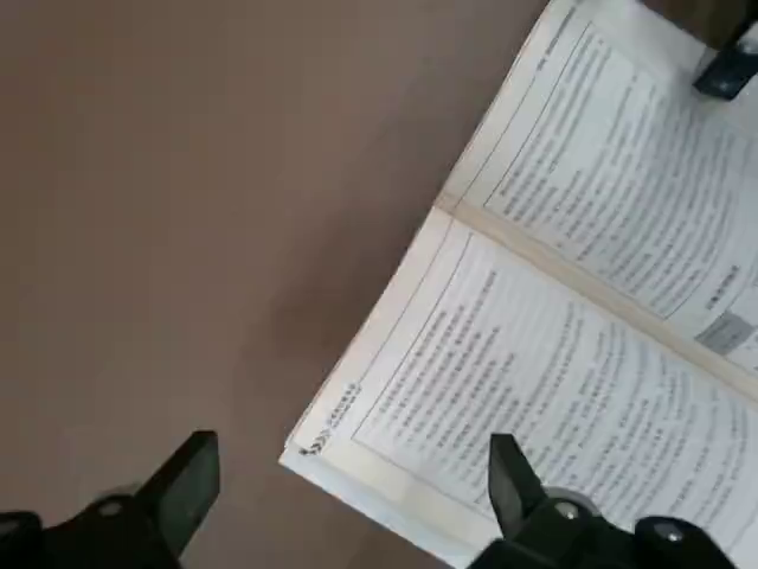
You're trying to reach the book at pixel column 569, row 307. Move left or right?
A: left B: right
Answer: B: right
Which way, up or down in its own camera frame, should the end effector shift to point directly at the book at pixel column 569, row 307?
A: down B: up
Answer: B: up
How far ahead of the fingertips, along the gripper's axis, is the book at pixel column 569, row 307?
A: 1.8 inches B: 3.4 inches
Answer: B: 3.4 inches
